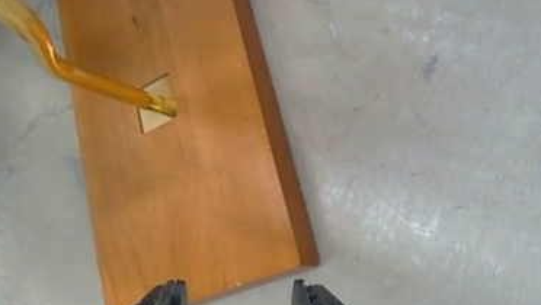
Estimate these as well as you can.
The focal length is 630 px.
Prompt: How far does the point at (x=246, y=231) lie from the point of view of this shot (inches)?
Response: 11.6 in.

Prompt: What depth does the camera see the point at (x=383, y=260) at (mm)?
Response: 278 mm.

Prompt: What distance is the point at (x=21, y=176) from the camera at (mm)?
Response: 417 mm.

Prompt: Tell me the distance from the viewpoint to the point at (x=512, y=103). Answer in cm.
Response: 26.1 cm.

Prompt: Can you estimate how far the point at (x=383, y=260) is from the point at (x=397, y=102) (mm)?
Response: 71 mm.

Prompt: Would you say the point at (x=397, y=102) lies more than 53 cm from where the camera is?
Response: No.

